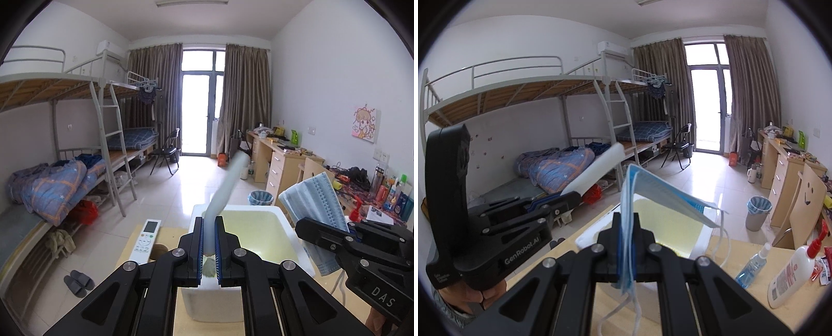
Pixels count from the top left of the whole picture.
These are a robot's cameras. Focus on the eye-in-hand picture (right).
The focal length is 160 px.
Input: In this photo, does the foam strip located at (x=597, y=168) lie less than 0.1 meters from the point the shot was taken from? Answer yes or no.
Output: no
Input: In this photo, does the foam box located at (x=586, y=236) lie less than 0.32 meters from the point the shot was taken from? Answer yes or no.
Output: yes
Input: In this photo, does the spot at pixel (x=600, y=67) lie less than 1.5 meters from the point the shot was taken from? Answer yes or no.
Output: no
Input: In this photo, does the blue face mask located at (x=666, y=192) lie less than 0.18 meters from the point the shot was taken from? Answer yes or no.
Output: yes
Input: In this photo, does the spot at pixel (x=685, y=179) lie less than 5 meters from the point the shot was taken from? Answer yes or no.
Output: yes
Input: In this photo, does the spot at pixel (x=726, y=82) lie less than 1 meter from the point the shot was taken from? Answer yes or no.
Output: no
